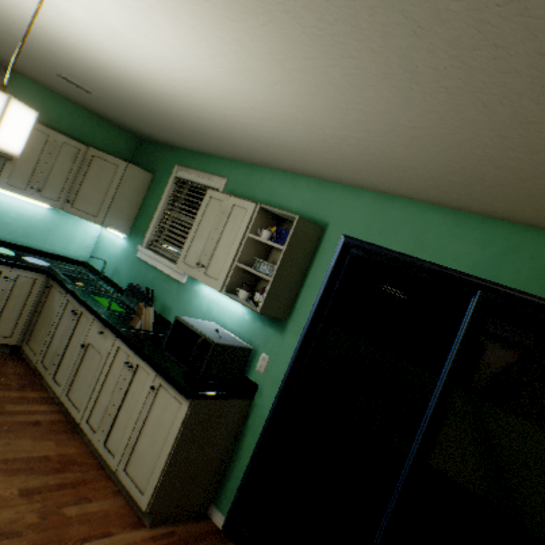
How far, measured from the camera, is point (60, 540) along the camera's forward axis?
2.46 metres

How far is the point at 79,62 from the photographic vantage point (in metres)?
2.78

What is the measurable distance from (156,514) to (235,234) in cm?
187

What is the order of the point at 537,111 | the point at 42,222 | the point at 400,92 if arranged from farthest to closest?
the point at 42,222, the point at 400,92, the point at 537,111

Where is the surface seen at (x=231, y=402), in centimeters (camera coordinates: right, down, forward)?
(-26, 86, 296)

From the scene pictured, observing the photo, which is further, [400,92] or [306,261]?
[306,261]

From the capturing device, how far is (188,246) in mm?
3476

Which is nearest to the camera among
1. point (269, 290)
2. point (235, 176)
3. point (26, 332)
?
point (269, 290)

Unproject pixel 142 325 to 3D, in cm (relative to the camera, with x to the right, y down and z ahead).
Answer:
(-103, 41, 357)

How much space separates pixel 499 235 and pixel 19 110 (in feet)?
7.60

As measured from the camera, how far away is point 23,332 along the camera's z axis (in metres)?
4.35

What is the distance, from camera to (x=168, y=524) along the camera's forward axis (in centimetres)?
289

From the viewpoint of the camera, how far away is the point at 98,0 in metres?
1.70

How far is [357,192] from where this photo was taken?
2944mm

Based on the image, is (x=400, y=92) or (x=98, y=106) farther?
(x=98, y=106)

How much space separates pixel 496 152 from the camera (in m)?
1.51

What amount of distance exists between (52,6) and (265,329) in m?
2.24

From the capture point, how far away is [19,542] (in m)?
2.35

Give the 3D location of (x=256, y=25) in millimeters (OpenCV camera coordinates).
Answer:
(-49, -795, 1355)

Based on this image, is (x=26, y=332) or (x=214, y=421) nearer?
(x=214, y=421)

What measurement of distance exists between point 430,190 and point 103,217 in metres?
3.35

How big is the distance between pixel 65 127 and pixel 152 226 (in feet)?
4.47

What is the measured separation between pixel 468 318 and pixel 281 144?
150 centimetres
